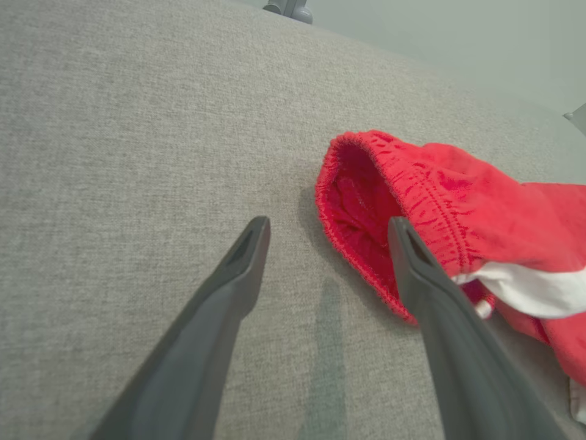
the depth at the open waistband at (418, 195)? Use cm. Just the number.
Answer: 11.1
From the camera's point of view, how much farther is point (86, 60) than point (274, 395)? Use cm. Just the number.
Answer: 3.8
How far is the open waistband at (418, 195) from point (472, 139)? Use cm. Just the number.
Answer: 19.0
